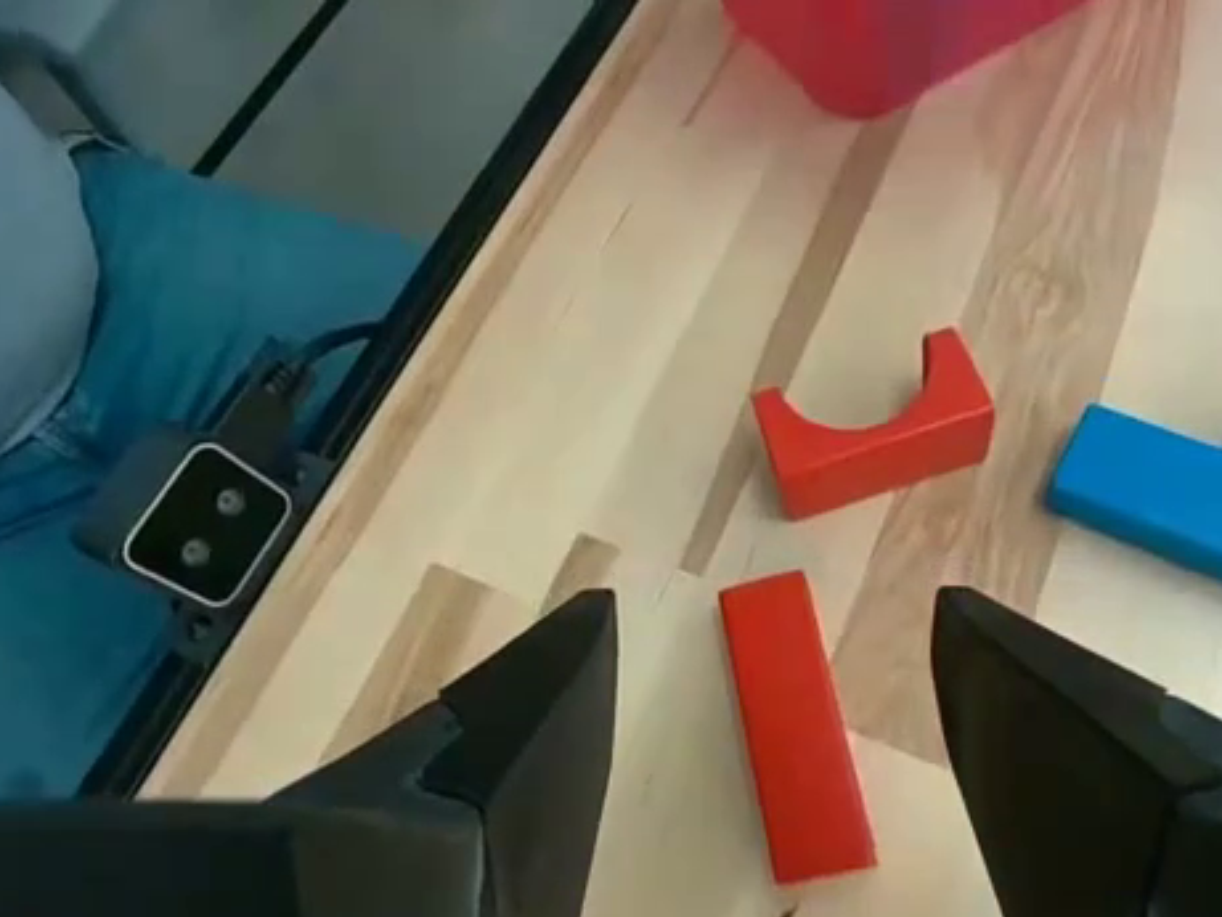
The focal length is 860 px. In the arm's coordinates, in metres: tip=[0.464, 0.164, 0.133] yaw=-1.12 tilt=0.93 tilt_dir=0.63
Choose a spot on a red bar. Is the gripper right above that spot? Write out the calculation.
Red bar: pixel (796, 722)
Where the gripper would land: (844, 803)
Error right in the picture ≈ -0.010 m
Error up in the picture ≈ 0.020 m
Picture right, in the arm's axes = (cos(yaw), sin(yaw)) = (cos(-1.12), sin(-1.12)) = (0.436, -0.900)
Picture up, in the arm's axes = (-sin(yaw), cos(yaw)) = (0.900, 0.436)
Move = error right × picture right + error up × picture up = -0.010 × (0.436, -0.900) + 0.020 × (0.900, 0.436) = (0.014, 0.018) m
Target = tip + move = (0.464, 0.164) + (0.014, 0.018) = (0.478, 0.182) m
Length of the move = √(0.014² + 0.018²) = 0.023 m
Lined up (within 0.02 m)? 0.023 ≥ 0.02, so no
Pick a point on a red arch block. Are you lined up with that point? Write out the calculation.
Red arch block: pixel (870, 441)
Where the gripper would land: (844, 803)
Error right in the picture ≈ 0.017 m
Error up in the picture ≈ 0.088 m
Picture right, in the arm's axes = (cos(yaw), sin(yaw)) = (cos(-1.12), sin(-1.12)) = (0.436, -0.900)
Picture up, in the arm's axes = (-sin(yaw), cos(yaw)) = (0.900, 0.436)
Move = error right × picture right + error up × picture up = 0.017 × (0.436, -0.900) + 0.088 × (0.900, 0.436) = (0.087, 0.023) m
Target = tip + move = (0.464, 0.164) + (0.087, 0.023) = (0.551, 0.187) m
Length of the move = √(0.087² + 0.023²) = 0.090 m
Lined up (within 0.02 m)? 0.090 ≥ 0.02, so no
